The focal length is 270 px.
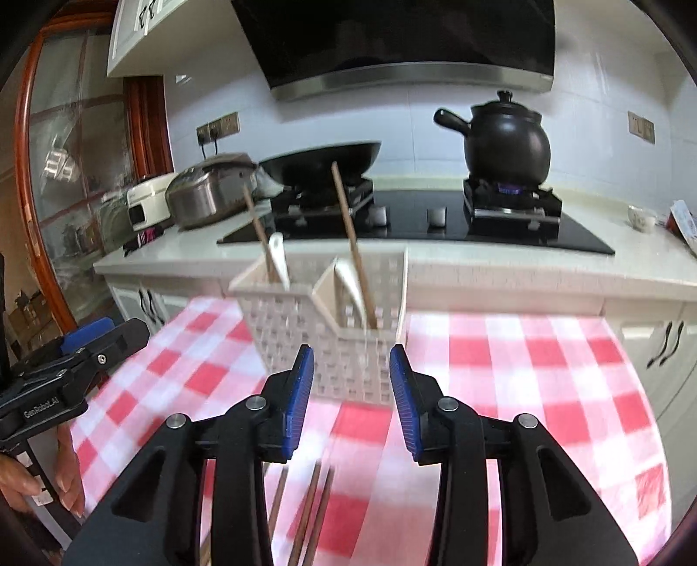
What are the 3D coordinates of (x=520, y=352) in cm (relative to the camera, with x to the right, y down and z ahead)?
(22.2, 8.5, 29.3)

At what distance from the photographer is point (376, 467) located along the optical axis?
0.20 m

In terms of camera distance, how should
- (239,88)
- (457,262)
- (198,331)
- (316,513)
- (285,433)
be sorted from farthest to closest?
(239,88) → (198,331) → (457,262) → (316,513) → (285,433)

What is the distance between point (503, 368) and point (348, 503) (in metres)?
0.23

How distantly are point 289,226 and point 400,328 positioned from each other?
0.41m

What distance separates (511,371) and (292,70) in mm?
930

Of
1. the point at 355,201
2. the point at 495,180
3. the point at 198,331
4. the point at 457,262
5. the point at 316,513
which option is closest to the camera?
the point at 316,513

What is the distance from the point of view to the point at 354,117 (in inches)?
30.69

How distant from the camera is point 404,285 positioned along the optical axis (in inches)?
9.38

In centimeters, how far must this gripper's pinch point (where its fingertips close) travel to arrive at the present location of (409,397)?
4.7

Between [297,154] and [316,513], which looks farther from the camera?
[297,154]

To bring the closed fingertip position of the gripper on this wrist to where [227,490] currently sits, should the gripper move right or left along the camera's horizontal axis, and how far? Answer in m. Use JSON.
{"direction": "left", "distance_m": 0.030}

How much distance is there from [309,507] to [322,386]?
0.13 metres

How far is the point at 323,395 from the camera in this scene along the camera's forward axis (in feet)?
0.89

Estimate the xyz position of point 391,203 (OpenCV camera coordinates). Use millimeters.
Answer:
(101, -205, 625)

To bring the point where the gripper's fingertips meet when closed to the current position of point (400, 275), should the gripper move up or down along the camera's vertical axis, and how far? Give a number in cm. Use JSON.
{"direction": "up", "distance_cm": 4.8}

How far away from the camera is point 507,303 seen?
0.35 m

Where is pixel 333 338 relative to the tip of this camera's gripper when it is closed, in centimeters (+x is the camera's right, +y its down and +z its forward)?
(-1.5, 0.5, 9.1)

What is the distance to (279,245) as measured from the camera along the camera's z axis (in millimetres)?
282

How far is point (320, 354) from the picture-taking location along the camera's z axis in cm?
23.6

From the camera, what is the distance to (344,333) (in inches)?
8.32

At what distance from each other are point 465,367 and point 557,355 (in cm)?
13.7

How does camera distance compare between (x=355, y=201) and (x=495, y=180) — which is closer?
(x=495, y=180)

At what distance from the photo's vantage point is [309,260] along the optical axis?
0.920 feet

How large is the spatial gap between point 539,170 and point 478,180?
14.7cm

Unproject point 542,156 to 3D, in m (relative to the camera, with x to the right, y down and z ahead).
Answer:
(0.391, -0.267, 0.395)

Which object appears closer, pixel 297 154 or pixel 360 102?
pixel 297 154
